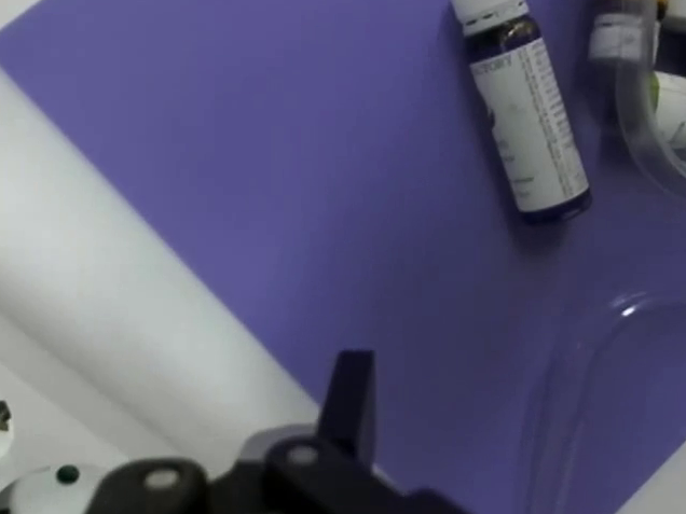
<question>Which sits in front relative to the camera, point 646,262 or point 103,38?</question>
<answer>point 103,38</answer>
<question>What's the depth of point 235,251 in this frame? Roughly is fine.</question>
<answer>around 246 millimeters</answer>
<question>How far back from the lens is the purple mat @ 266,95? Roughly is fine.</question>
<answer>around 241 millimeters</answer>
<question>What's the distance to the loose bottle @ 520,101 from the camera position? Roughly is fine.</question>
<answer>around 237 millimeters</answer>
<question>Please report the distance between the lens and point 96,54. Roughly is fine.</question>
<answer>around 229 millimeters</answer>
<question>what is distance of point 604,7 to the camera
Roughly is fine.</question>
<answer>around 248 millimeters</answer>
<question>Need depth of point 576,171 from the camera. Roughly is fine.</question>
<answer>around 243 millimeters</answer>
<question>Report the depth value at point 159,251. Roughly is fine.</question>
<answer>around 240 millimeters</answer>
